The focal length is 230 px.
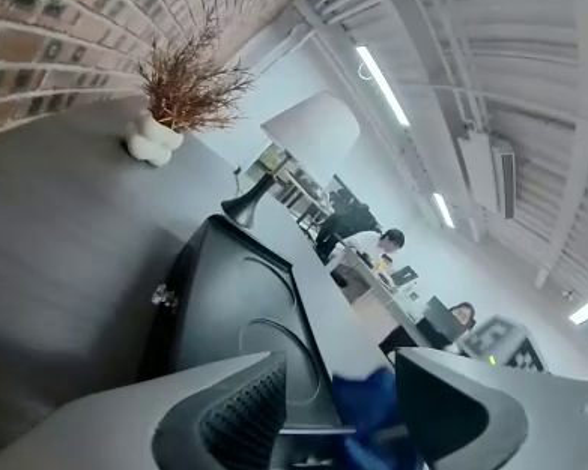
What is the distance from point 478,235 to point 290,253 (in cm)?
466.1

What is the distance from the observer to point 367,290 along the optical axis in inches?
82.93

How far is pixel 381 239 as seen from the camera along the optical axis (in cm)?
206.0

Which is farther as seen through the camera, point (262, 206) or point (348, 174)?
point (348, 174)

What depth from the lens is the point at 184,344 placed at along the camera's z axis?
0.461ft

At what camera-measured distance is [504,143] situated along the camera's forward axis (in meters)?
1.727

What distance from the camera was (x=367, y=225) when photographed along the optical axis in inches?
97.53

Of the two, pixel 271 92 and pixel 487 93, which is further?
pixel 271 92

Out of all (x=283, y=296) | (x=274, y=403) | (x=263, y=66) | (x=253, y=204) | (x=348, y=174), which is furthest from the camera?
(x=348, y=174)

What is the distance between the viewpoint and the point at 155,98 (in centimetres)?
34.2

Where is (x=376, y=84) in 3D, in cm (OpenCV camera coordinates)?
(114.0, -223.8, 281.6)

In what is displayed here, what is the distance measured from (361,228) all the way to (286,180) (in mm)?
2101

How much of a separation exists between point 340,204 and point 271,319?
11.802ft

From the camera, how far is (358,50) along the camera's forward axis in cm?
204.2

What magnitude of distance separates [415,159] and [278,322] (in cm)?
441.9

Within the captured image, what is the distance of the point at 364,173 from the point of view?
12.862 ft

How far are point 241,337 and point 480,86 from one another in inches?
109.15

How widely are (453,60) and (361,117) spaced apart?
1.950 meters

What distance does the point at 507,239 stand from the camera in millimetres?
3129

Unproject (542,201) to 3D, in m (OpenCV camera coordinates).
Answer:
(3.109, -0.426, 1.831)

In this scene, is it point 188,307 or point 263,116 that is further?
point 263,116

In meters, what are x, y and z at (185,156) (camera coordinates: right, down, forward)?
(-0.305, -0.213, 0.603)

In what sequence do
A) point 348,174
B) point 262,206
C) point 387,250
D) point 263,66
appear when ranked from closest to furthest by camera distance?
point 262,206, point 387,250, point 263,66, point 348,174
